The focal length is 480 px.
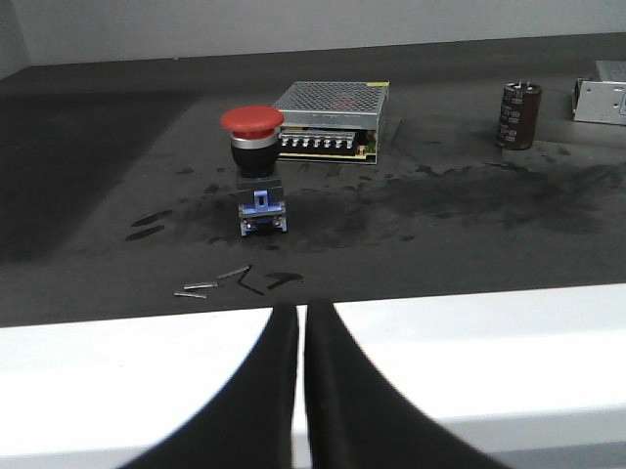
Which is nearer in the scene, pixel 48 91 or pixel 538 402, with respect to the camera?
pixel 538 402

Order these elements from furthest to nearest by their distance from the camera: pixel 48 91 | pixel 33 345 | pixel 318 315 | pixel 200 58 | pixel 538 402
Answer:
pixel 200 58, pixel 48 91, pixel 33 345, pixel 538 402, pixel 318 315

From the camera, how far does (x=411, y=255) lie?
0.29 meters

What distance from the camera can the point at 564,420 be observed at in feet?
0.57

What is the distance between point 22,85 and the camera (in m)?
0.75

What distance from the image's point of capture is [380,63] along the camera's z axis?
2.493 feet

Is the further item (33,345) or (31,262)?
(31,262)

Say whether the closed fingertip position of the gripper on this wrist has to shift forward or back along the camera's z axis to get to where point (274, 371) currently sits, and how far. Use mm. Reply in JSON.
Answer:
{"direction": "back", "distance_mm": 36}

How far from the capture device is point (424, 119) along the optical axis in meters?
0.51

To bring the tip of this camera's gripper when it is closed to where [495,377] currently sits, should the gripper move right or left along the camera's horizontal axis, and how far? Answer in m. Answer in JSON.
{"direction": "right", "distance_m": 0.072}

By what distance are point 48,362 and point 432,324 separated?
161mm

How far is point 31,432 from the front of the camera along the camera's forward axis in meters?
0.18

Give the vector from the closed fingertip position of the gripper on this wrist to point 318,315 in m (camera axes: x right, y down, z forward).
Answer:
(0.004, -0.007, -0.013)

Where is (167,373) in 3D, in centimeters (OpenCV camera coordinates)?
(-5.3, 6.4, 19.3)

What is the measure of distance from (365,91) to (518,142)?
0.486 feet

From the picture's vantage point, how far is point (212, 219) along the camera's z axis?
1.114 feet

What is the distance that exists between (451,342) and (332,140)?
0.25m

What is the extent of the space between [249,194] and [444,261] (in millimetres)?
123

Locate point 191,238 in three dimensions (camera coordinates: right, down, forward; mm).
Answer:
(-72, 17, 317)

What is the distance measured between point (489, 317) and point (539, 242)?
0.11 m

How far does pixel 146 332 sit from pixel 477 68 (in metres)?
0.64

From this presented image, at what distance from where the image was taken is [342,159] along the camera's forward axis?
0.42 m

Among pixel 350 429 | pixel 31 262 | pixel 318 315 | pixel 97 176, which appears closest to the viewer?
pixel 350 429

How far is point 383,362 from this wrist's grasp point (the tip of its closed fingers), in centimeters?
8.1

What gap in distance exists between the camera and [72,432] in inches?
6.84

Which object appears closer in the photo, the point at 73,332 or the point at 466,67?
the point at 73,332

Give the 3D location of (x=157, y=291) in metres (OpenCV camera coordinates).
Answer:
(-0.079, 0.043, 0.269)
